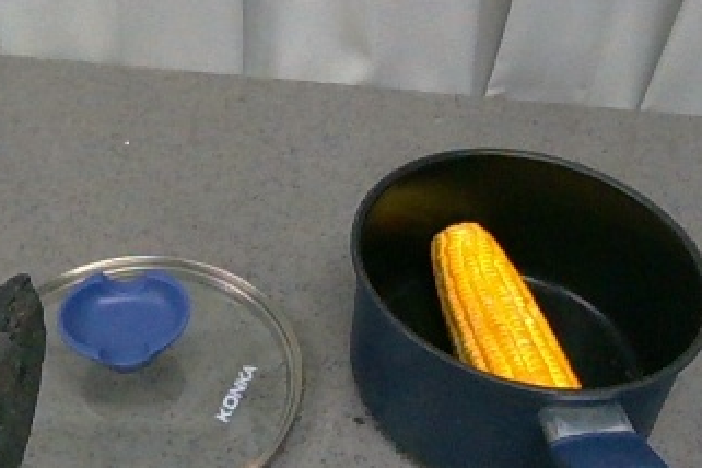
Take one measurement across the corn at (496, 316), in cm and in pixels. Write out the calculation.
Real size ≈ 4.3 cm
Edges: (453, 340), (532, 297)
Size in pixels = √((532 - 453)² + (340 - 297)²) = 90 px
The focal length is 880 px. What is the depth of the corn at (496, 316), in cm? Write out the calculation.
Depth = focal length × real size / size in pixels = 880 × 4.3 / 90 = 42.0 cm
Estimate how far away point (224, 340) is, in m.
0.474
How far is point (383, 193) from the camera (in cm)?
45.3
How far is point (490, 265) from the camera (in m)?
0.442
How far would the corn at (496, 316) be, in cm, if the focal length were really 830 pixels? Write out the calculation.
Depth = focal length × real size / size in pixels = 830 × 4.3 / 90 = 39.7 cm
